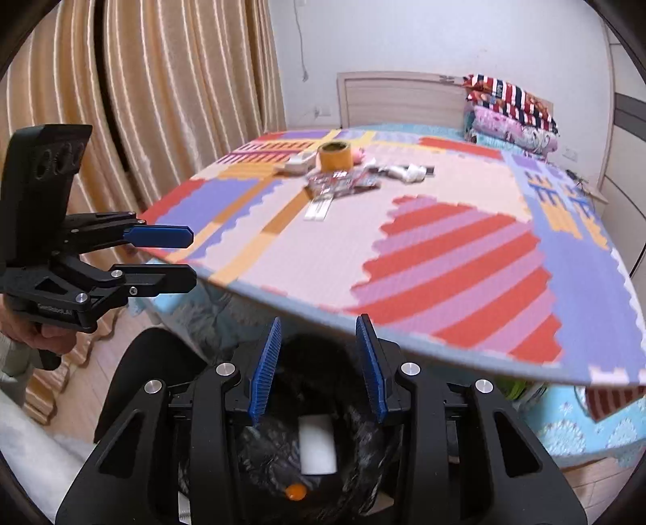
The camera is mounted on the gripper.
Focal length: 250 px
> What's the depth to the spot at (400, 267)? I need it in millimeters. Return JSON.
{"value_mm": 198}
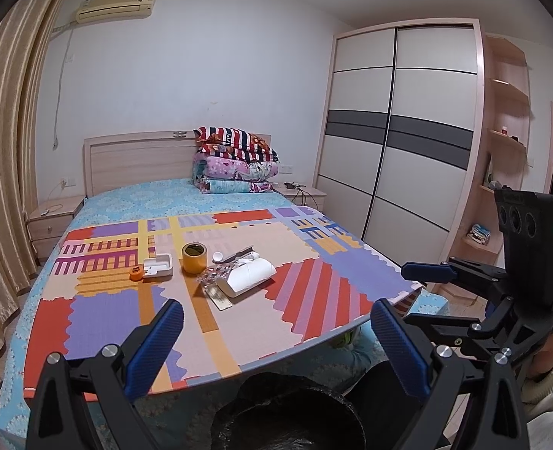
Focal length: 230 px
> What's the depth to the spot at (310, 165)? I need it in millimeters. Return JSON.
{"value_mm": 2615}
